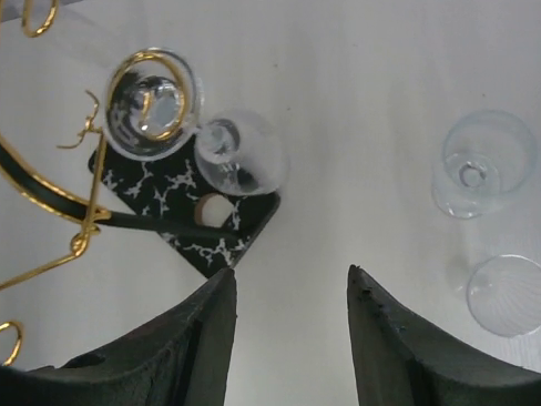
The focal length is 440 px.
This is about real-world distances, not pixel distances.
The vector from the point at column 21, row 75 to the point at column 304, row 33 has a length of 46.1 centimetres.
The camera's distance to the point at column 21, row 75 is greater than its distance to the point at column 383, row 254 by 21.7 centimetres.
Between the point at column 116, row 145 and the point at column 496, row 100, the more distant from the lens is the point at column 496, row 100.
Of the point at column 304, row 33 and the point at column 109, row 109, the camera is closer to the point at column 109, row 109.
The camera sees the point at column 173, row 386 at a depth of 7.3 centimetres.
